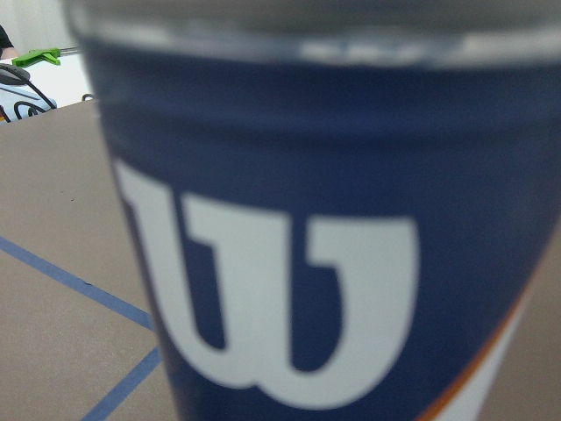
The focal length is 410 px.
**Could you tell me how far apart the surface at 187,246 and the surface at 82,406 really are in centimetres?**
13.0 cm

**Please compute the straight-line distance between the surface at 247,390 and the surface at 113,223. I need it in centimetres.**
26.0 cm

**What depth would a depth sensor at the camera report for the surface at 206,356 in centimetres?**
15.0 cm

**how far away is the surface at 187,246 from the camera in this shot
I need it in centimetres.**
15.7 cm

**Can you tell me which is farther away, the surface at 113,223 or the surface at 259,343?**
the surface at 113,223

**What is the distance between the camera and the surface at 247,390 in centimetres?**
14.2 cm

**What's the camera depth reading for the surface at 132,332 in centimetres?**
26.1 cm

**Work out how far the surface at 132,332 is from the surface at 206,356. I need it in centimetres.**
13.2 cm

